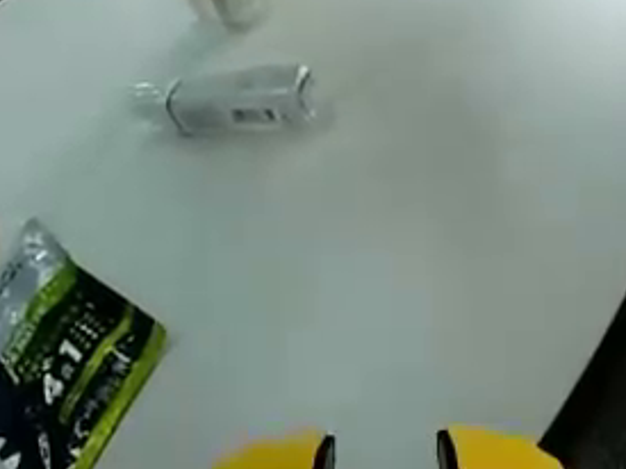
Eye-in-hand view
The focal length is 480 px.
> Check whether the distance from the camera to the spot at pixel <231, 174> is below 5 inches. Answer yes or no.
No.
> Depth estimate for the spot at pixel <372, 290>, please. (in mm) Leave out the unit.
190
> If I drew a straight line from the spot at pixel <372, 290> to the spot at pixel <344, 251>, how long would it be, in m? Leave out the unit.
0.023
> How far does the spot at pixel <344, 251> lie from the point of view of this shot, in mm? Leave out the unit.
203
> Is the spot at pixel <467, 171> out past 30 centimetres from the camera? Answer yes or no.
No.
